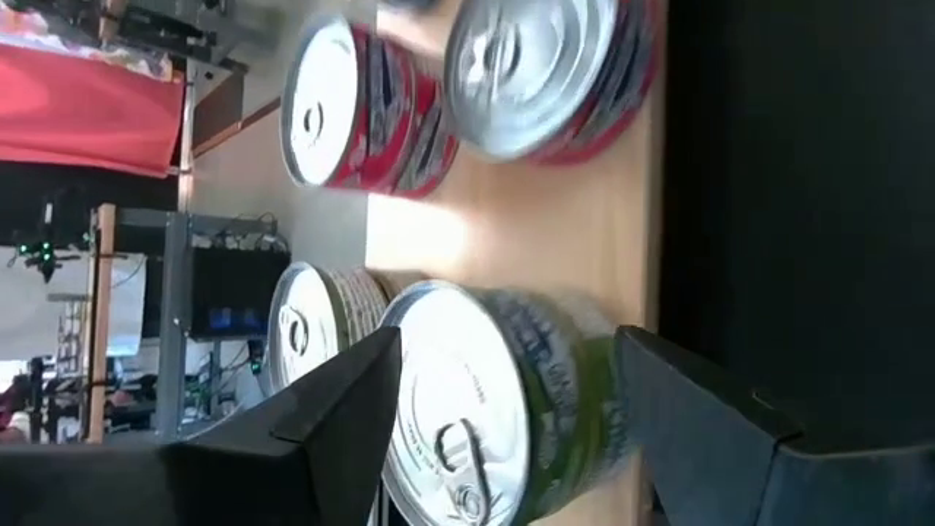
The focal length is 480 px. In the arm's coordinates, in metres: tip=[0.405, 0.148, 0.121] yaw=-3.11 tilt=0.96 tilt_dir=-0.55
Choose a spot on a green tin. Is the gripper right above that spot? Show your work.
Green tin: at (497, 402)
Spot straight below the gripper: (731, 338)
Offset right in the picture ≈ -0.021 m
Offset up in the picture ≈ -0.015 m
Picture right, in the arm's axes = (cos(yaw), sin(yaw)) = (cos(-3.11), sin(-3.11)) = (-1.000, -0.032)
Picture up, in the arm's axes = (-sin(yaw), cos(yaw)) = (0.032, -1.000)
Move = offset right × picture right + offset up × picture up = -0.021 × (-1.000, -0.032) + (-0.015) × (0.032, -1.000) = (0.021, 0.016) m
Goal = tip + move = (0.405, 0.148) + (0.021, 0.016) = (0.426, 0.164) m
Distance to move = √(0.021² + 0.016²) = 0.026 m
Lined up (within 0.02 m)? 0.026 ≥ 0.02, so no
